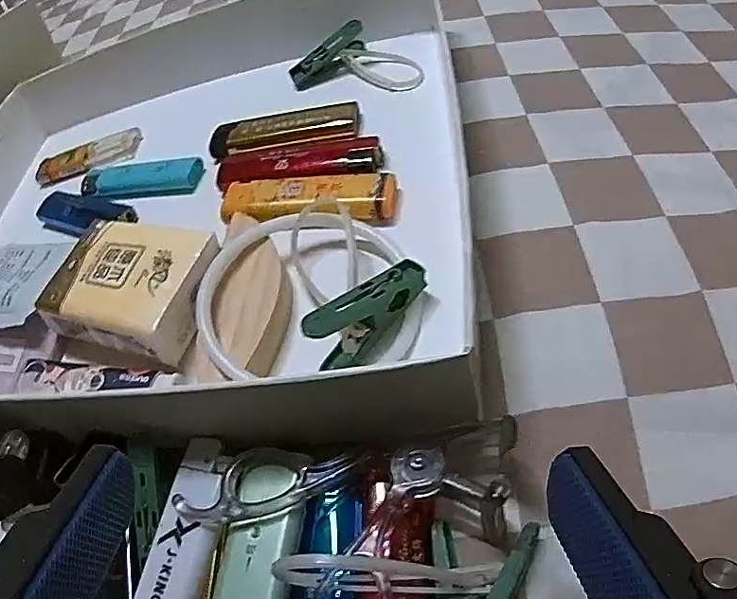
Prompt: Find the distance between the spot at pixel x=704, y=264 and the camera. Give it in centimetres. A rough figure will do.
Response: Depth: 19 centimetres.

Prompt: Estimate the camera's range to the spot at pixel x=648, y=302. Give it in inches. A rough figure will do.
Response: Depth: 8 inches.

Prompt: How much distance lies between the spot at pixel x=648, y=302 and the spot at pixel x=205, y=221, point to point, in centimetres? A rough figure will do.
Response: I'd say 20 centimetres.

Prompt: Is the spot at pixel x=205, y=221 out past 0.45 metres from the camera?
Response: nope

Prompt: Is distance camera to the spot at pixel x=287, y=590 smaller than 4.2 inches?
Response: nope

